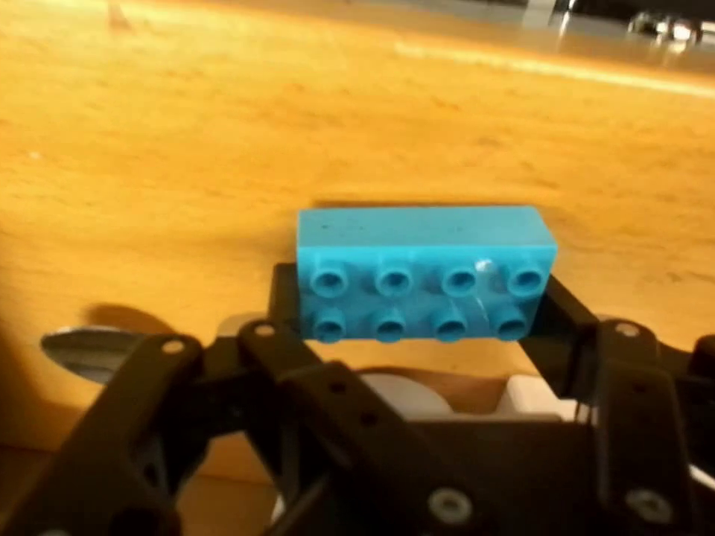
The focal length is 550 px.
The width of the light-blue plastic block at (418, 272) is 3.6 cm.
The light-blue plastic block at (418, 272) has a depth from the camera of 14.1 cm.
